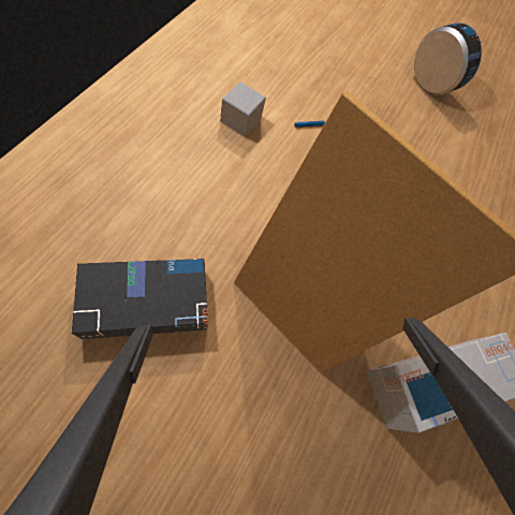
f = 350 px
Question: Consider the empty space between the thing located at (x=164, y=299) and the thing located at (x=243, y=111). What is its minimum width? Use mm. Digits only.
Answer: 183

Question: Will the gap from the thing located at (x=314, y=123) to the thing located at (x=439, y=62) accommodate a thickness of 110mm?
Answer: Yes

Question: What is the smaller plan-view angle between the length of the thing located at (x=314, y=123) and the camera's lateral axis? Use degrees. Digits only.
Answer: 12

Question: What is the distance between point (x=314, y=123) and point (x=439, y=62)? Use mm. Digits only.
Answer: 202

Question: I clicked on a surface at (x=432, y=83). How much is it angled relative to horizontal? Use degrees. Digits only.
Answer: 90

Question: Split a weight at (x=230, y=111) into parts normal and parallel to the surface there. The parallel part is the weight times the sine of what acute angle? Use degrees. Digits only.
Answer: 89

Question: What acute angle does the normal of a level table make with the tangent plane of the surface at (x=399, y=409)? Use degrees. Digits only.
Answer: 0

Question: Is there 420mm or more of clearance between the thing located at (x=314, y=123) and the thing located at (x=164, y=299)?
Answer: No

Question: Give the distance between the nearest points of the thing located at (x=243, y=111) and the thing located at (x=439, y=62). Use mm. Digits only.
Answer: 259

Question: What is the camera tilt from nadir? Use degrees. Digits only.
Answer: 24

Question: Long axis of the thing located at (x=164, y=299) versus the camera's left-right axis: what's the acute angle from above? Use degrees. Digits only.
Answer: 6

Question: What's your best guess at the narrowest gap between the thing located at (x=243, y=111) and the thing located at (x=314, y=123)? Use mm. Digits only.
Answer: 44

